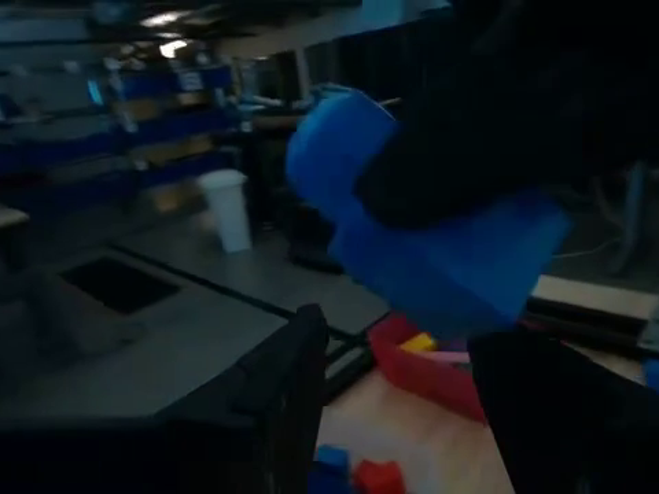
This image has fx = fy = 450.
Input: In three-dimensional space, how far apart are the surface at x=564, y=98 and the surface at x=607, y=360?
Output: 0.58 metres
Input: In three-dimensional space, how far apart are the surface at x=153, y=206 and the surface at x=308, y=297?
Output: 2.52 metres
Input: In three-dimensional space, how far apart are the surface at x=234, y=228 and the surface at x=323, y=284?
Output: 1.08 metres
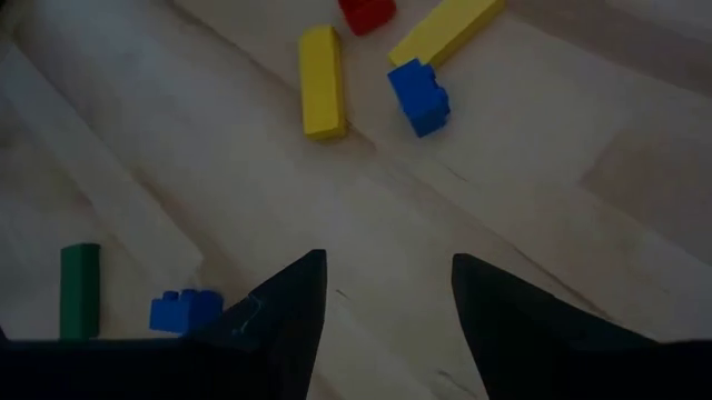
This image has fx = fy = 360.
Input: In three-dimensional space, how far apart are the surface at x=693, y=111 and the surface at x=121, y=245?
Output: 0.39 metres
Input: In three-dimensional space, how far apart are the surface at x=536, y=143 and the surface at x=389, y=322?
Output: 0.13 metres
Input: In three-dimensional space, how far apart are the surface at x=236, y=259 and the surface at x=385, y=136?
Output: 0.14 metres
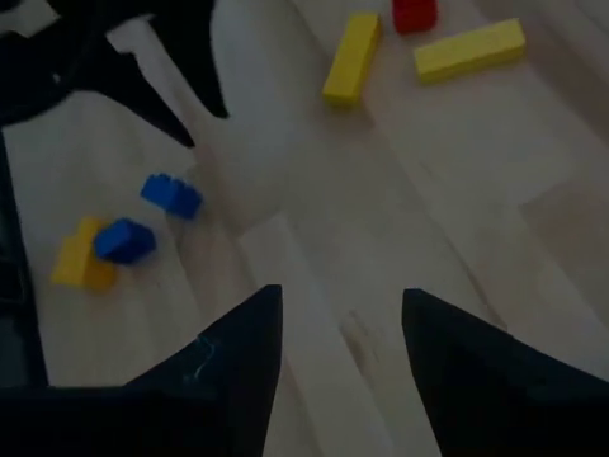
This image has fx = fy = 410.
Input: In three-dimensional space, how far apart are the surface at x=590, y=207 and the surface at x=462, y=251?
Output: 0.08 metres
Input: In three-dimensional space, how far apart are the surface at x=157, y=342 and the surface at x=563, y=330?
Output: 0.28 metres
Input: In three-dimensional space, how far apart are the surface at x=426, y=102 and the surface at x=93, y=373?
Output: 0.34 metres
